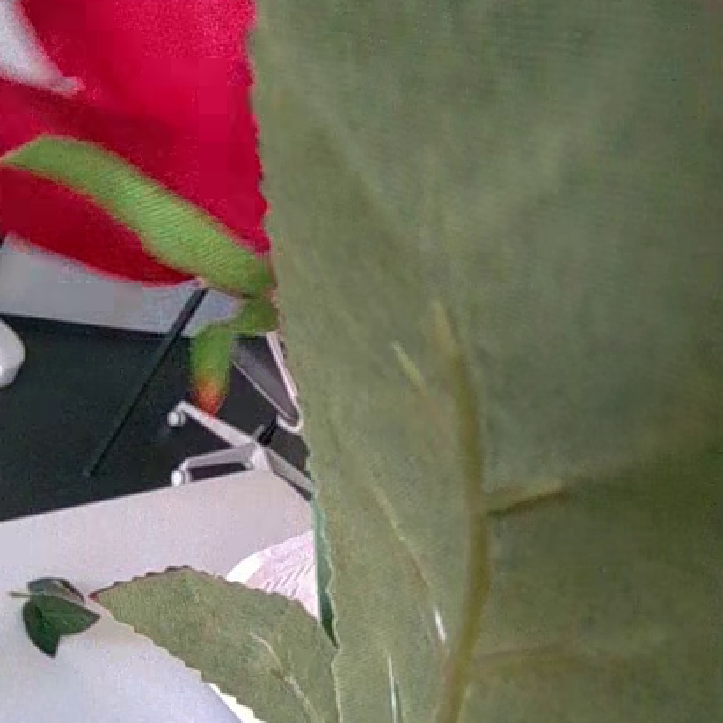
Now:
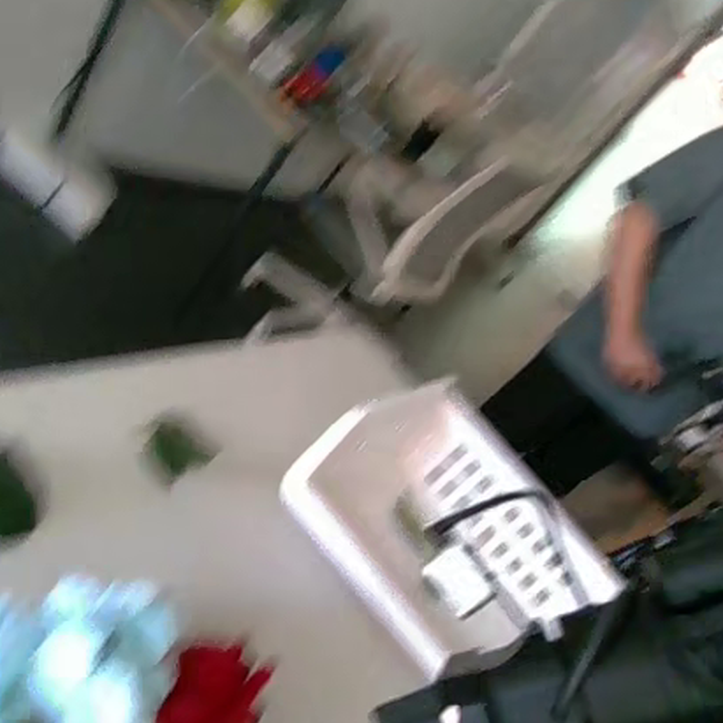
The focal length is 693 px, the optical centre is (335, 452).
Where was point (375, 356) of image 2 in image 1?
[287, 493]
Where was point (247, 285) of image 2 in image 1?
[172, 425]
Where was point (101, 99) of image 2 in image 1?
[16, 258]
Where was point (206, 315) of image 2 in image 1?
[126, 460]
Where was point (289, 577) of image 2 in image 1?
out of view
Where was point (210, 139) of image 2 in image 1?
[128, 291]
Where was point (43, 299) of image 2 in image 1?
out of view
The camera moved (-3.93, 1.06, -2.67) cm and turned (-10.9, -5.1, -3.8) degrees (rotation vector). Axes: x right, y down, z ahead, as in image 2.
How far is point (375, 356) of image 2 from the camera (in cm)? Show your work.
Match in image 1: (287, 493)
Lens distortion: small
Corrected for the turn = (287, 493) rotated by (10.9, 5.1, 3.8) degrees = (351, 359)
Disparity in x = 351 - 375 = -24 px
Pixels from centre = 351 - 335 = 16 px
Depth = (focal length * move right - pixels from centre * move ahead) / disparity = (693 * (-3.93) - 16 * (-2.67)) / (-24) = (-2723.49 - (-42.72)) / (-24) = -2680.77 / (-24) = 111.7 cm
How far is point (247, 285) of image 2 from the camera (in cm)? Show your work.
Match in image 1: (172, 425)
Lens distortion: small
Corrected for the turn = (172, 425) rotated by (10.9, 5.1, 3.8) degrees = (239, 283)
Disparity in x = 239 - 247 = -8 px, too small to triangulate
Estimated depth ~ 270.6 cm
